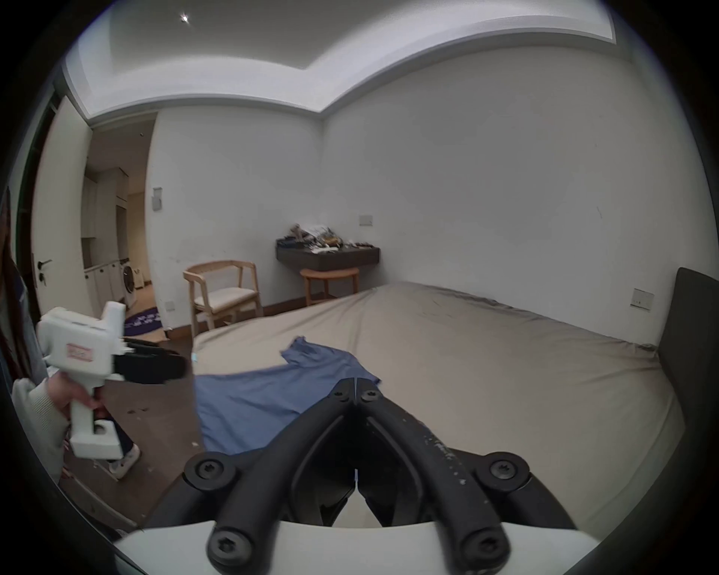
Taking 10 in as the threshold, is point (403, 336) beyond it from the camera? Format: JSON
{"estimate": true}
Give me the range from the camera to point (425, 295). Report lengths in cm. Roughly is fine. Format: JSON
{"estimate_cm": 135}
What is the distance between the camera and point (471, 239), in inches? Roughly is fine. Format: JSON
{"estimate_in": 48}
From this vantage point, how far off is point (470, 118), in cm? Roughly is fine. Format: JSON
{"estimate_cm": 98}
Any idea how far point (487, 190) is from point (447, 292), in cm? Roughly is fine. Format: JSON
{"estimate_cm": 72}
